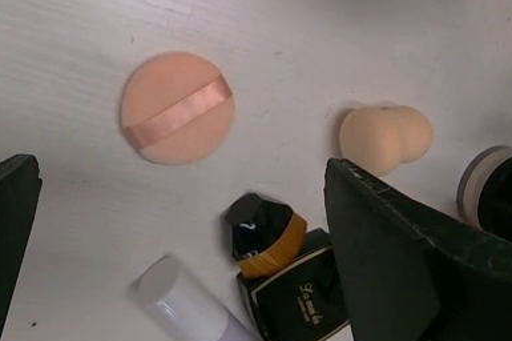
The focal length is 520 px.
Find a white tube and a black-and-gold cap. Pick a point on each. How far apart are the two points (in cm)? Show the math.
White tube: pixel (209, 335), depth: about 28.6 cm
Black-and-gold cap: pixel (262, 229), depth: about 28.5 cm
Gap across the image: about 6.5 cm
Depth gap = 28.6 - 28.5 = 0.1 cm
Total distance = sqrt(gap across the image^2 + depth gap^2) = sqrt(6.5^2 + 0.1^2) = 6.5 cm
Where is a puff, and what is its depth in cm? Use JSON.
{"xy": [178, 107], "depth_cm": 26.7}
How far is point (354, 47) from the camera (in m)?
0.301
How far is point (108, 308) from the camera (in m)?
0.294
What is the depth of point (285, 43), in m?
0.287
